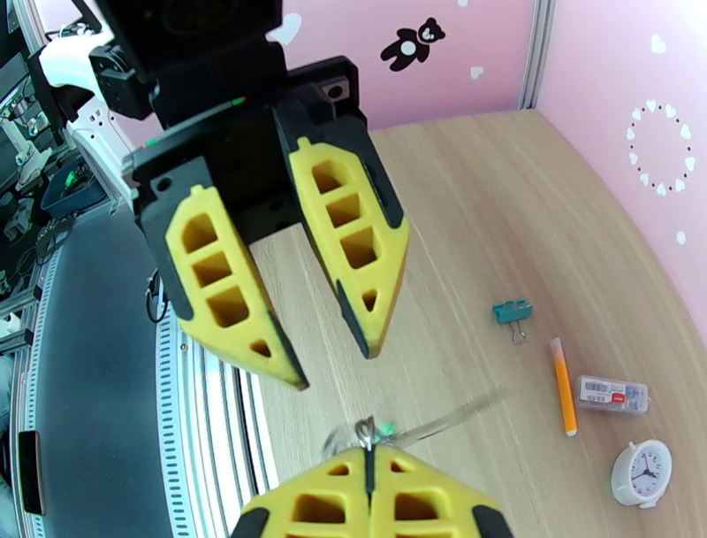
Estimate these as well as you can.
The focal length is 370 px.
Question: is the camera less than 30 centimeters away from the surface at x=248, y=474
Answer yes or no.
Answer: no

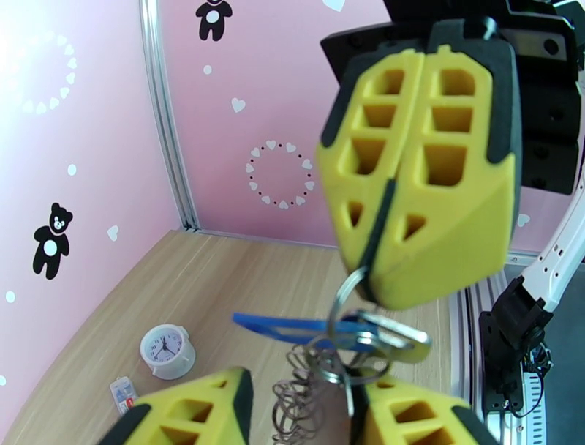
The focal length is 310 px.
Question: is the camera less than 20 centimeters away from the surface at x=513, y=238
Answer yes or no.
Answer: no

